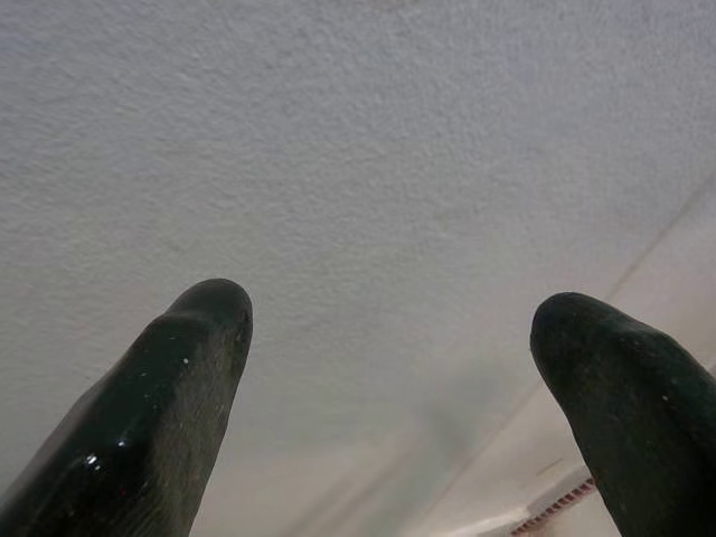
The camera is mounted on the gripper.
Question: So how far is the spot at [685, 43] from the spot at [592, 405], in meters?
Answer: 0.171

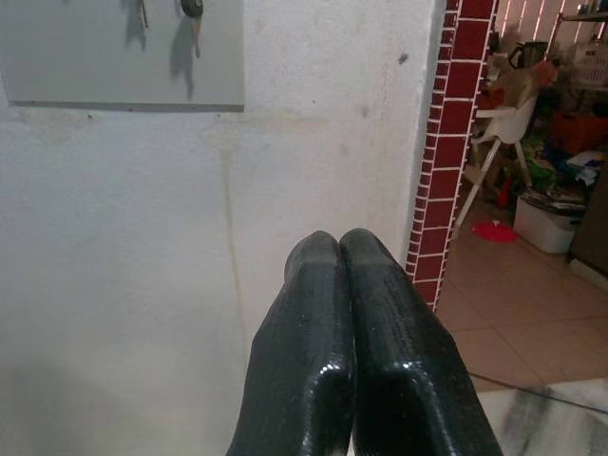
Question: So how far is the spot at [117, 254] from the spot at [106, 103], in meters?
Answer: 0.229

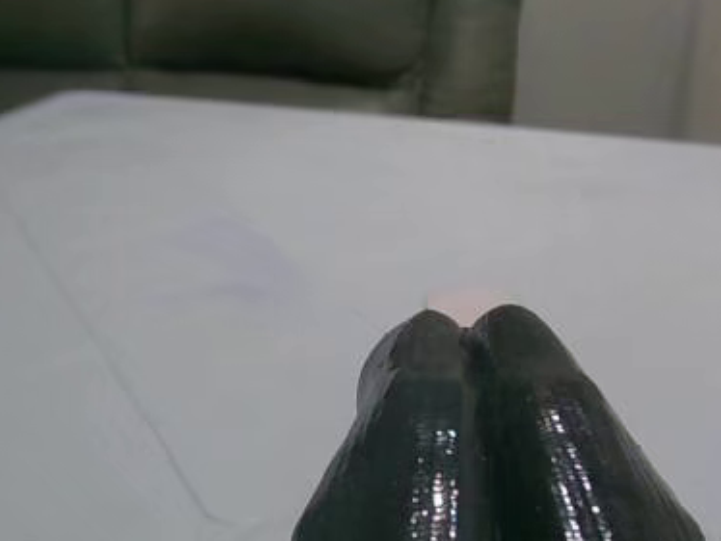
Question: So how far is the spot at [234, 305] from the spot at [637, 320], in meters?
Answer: 0.188

